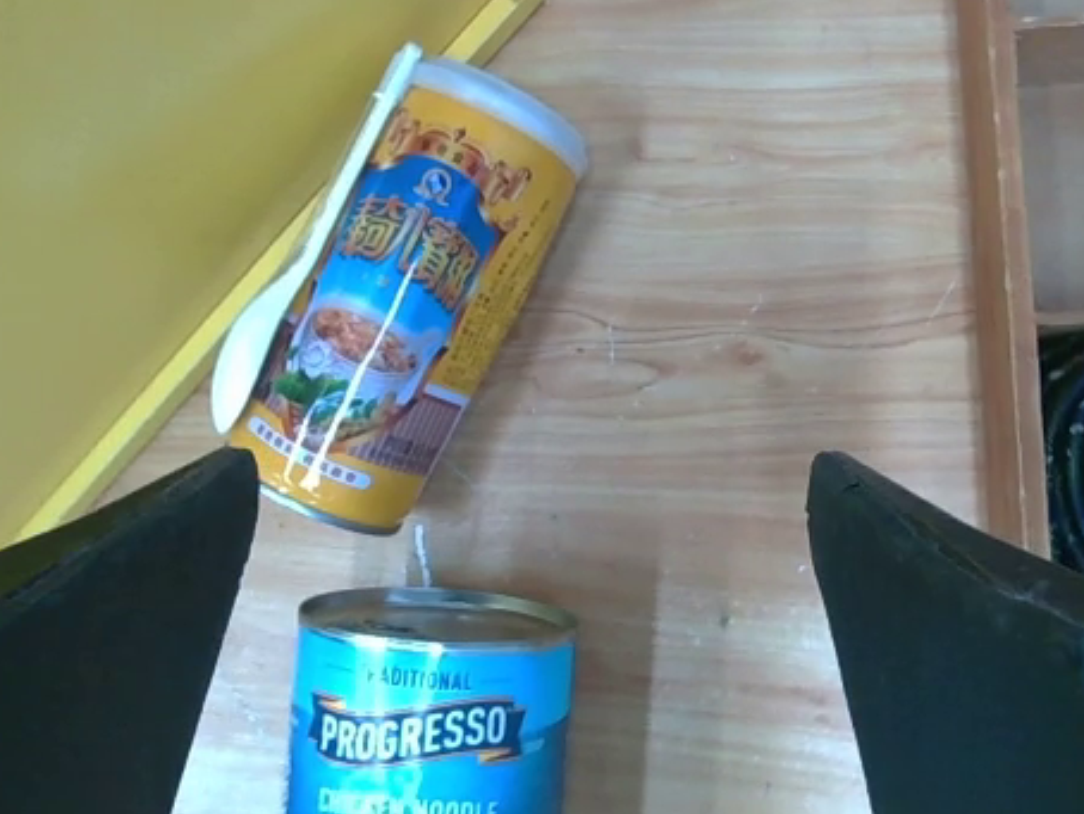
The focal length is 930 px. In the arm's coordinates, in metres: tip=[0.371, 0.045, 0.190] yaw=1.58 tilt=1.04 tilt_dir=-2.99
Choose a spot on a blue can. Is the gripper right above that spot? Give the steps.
Blue can: at (435, 767)
Going straight down, the gripper lands at: (673, 488)
Gap right in the picture ≈ -0.053 m
Gap up in the picture ≈ -0.074 m
Picture right, in the arm's axes = (cos(yaw), sin(yaw)) = (cos(1.58), sin(1.58)) = (-0.009, 1.000)
Picture up, in the arm's axes = (-sin(yaw), cos(yaw)) = (-1.000, -0.009)
Move = gap right × picture right + gap up × picture up = -0.053 × (-0.009, 1.000) + (-0.074) × (-1.000, -0.009) = (0.074, -0.052) m
Goal = tip + move = (0.371, 0.045) + (0.074, -0.052) = (0.445, -0.007) m
Distance to move = √(0.074² + (-0.052)²) = 0.090 m
Lined up (within 0.02 m)? 0.090 ≥ 0.02, so no
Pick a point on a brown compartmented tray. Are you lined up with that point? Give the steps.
Brown compartmented tray: at (989, 146)
Going straight down, the gripper lands at: (673, 488)
Gap right in the picture ≈ 0.100 m
Gap up in the picture ≈ 0.097 m
Picture right, in the arm's axes = (cos(yaw), sin(yaw)) = (cos(1.58), sin(1.58)) = (-0.009, 1.000)
Picture up, in the arm's axes = (-sin(yaw), cos(yaw)) = (-1.000, -0.009)
Move = gap right × picture right + gap up × picture up = 0.100 × (-0.009, 1.000) + 0.097 × (-1.000, -0.009) = (-0.098, 0.099) m
Goal = tip + move = (0.371, 0.045) + (-0.098, 0.099) = (0.273, 0.144) m
Distance to move = √((-0.098)² + 0.099²) = 0.139 m
Lined up (within 0.02 m)? 0.139 ≥ 0.02, so no
